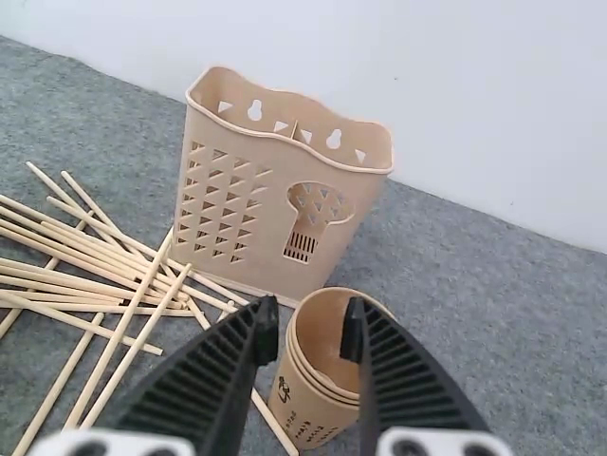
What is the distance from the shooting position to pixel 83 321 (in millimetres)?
310

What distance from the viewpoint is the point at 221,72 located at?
0.321m

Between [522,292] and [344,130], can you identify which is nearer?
[344,130]

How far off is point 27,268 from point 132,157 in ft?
0.588

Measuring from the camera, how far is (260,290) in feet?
1.242

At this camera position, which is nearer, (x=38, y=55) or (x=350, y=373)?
(x=350, y=373)

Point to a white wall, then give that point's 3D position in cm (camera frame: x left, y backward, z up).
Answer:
[474,85], at (-19.8, -52.5, 17.4)

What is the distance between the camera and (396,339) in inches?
4.27

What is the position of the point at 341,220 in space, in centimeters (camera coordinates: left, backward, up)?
(-2.2, -32.0, 0.6)

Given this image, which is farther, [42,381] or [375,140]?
[375,140]

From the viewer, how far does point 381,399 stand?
89 mm

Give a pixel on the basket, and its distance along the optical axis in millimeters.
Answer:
[285, 190], 304 millimeters

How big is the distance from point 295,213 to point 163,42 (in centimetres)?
35.7

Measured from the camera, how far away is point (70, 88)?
518mm

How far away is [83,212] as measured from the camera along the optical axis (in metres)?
0.378

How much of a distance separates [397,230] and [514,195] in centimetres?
20.7

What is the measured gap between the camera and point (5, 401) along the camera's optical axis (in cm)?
26.0

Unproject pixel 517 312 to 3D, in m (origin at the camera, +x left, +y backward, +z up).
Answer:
(-0.231, -0.485, -0.094)

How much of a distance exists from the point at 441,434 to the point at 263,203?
0.254 m
